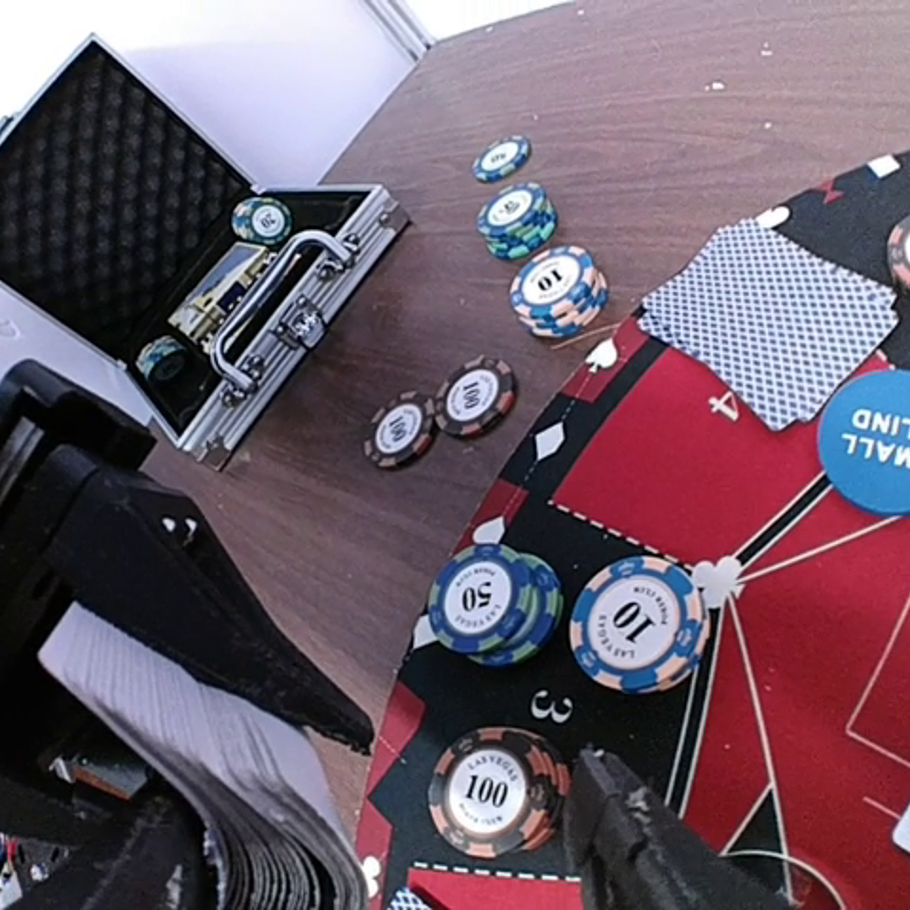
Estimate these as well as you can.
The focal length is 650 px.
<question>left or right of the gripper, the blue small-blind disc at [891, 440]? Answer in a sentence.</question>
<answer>With the gripper as reference, the blue small-blind disc at [891, 440] sits to the right.</answer>
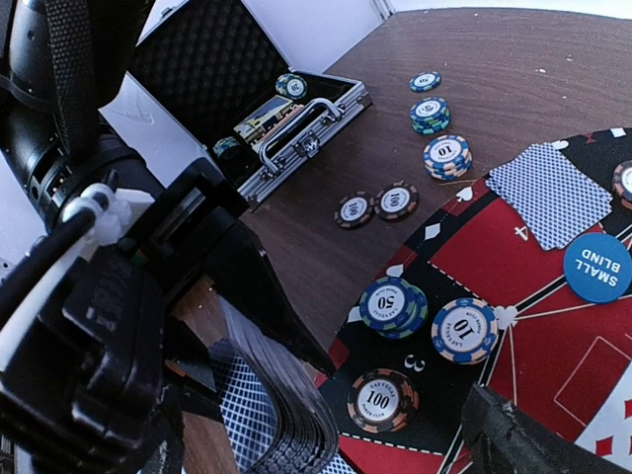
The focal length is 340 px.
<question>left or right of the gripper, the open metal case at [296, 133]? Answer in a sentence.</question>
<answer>With the gripper as reference, the open metal case at [296, 133] sits to the left.</answer>
